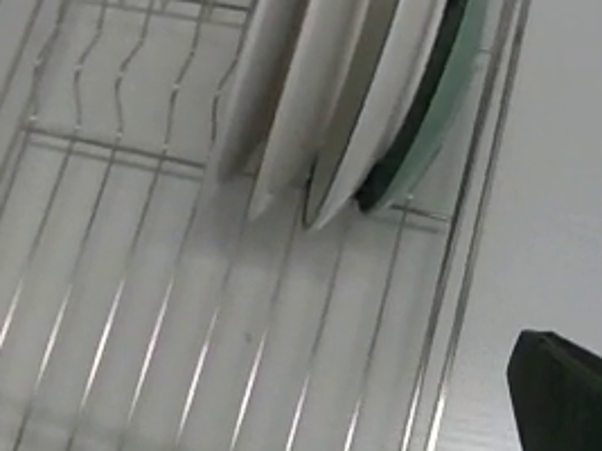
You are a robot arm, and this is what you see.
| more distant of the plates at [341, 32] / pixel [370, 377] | Pixel [370, 377]. |
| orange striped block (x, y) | Not in the image. |
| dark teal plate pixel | [454, 77] |
